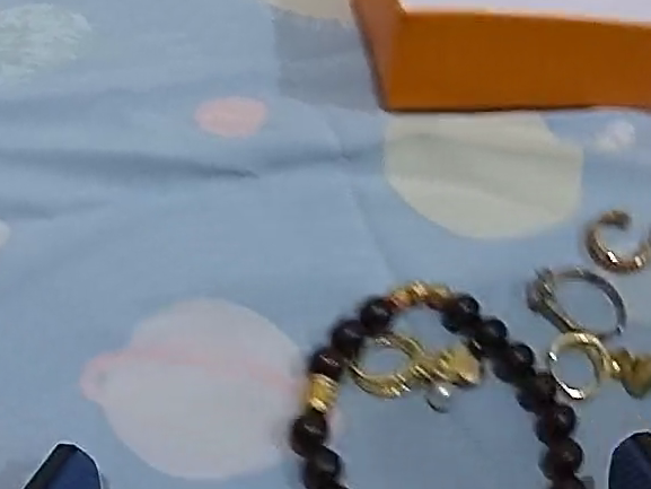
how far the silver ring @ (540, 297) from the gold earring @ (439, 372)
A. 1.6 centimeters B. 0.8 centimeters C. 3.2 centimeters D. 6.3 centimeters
C.

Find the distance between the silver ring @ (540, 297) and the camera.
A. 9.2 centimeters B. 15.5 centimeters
B.

